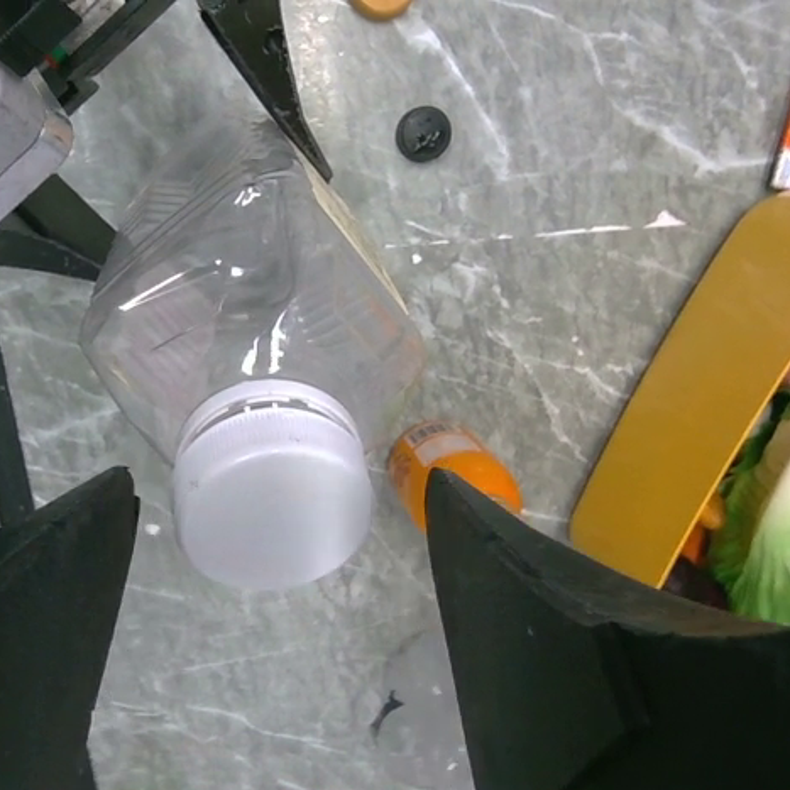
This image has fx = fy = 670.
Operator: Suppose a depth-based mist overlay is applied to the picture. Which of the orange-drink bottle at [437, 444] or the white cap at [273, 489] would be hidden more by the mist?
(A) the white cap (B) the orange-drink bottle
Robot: B
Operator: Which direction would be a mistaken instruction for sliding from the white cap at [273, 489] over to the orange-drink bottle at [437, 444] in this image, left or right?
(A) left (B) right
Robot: A
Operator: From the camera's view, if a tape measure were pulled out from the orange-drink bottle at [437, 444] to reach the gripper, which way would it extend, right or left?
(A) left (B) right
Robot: A
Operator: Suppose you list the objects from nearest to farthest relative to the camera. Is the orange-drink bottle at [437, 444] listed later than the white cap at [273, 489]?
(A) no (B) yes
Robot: B
